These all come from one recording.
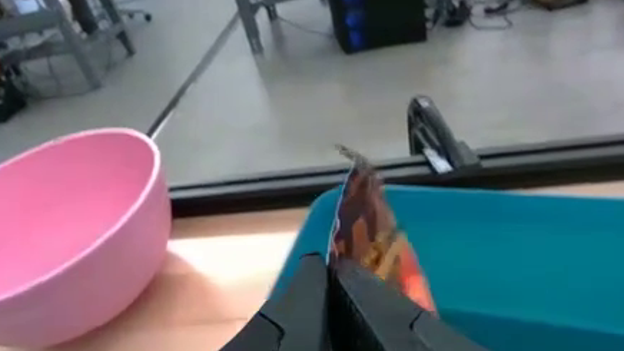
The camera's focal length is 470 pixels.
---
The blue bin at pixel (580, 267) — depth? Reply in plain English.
The blue bin at pixel (580, 267) lies at roughly 0.19 metres from the camera.
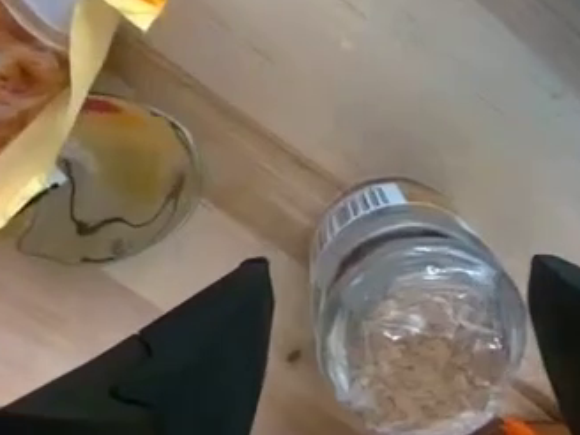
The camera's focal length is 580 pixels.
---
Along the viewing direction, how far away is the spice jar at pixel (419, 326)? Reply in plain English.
The estimated depth of the spice jar at pixel (419, 326) from the camera is 0.10 metres.
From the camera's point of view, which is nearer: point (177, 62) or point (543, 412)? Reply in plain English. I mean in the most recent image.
Out of point (177, 62) and point (543, 412), closest to the camera is point (177, 62).
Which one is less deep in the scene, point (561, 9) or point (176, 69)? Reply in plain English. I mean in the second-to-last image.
Comparing how far point (561, 9) and point (176, 69) are from the camera, the nearer is point (561, 9).
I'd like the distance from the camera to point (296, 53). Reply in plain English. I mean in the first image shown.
The camera's distance to point (296, 53) comes out to 2.84 metres.
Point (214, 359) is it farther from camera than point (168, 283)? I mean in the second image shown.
No.
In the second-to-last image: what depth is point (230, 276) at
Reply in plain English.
The camera depth at point (230, 276) is 0.28 metres.
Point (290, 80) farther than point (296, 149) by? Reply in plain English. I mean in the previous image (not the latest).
Behind point (296, 149), at a greater camera distance, sits point (290, 80), by 0.55 metres.
